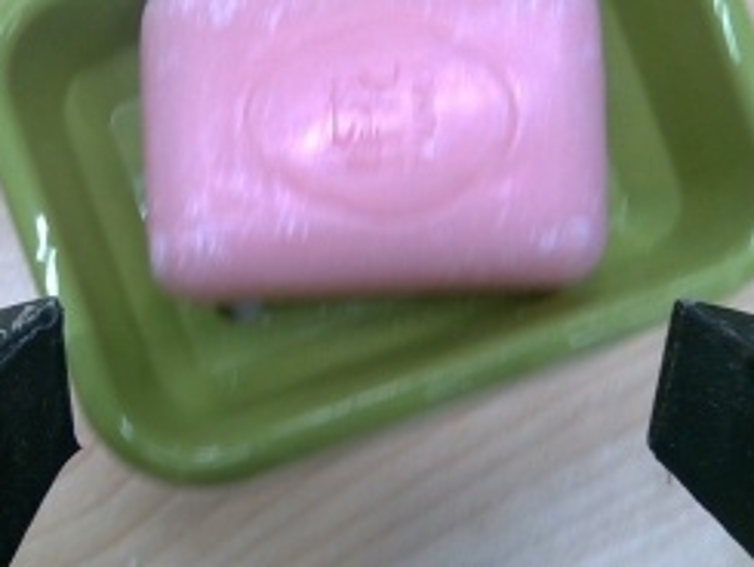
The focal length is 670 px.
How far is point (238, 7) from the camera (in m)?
0.104
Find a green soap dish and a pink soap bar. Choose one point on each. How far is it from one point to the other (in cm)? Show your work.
Green soap dish: pixel (223, 392), depth ≈ 12.7 cm
Pink soap bar: pixel (377, 103), depth ≈ 10.3 cm
Gap in the image plane ≈ 5.4 cm
Depth gap = 12.7 - 10.3 = 2.4 cm
Distance = √(gap in the image plane² + depth gap²) = √(5.4² + 2.4²) = 5.9 cm
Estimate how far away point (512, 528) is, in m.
0.145
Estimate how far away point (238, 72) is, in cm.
10.4
